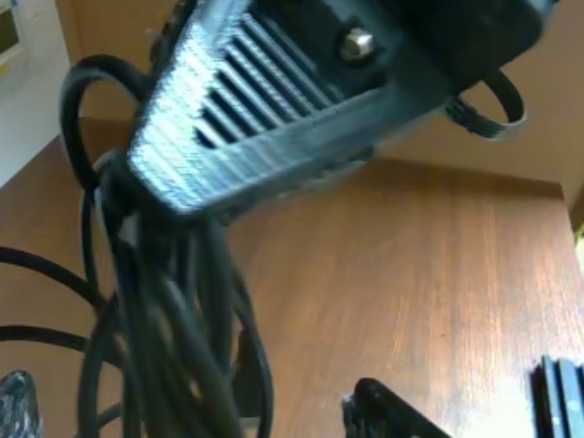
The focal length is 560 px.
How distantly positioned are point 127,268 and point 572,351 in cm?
62.7

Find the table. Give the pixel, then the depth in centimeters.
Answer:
(409, 292), 68.1 centimeters

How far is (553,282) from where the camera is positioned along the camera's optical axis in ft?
2.325

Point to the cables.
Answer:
(170,328)

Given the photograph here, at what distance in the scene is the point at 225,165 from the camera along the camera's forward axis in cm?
10.5

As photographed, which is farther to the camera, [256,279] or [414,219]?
[414,219]

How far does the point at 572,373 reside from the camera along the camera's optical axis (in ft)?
1.919

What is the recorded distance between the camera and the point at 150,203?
9.6 centimetres

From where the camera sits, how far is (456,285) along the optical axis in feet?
2.284

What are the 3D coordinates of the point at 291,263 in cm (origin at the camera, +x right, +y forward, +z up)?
(-0.4, 71.0, -5.6)

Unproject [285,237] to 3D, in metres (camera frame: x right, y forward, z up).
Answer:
(-0.011, 0.749, -0.025)

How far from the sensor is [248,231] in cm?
75.8

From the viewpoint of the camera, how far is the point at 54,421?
516 millimetres

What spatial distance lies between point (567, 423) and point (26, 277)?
0.599 m

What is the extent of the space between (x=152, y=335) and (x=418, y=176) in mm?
806

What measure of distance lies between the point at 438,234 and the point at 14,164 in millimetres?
640

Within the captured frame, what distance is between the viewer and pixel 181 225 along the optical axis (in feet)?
0.328

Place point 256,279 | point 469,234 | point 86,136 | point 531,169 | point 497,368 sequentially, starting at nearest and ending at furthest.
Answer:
point 497,368 → point 256,279 → point 469,234 → point 531,169 → point 86,136

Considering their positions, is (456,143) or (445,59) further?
(456,143)
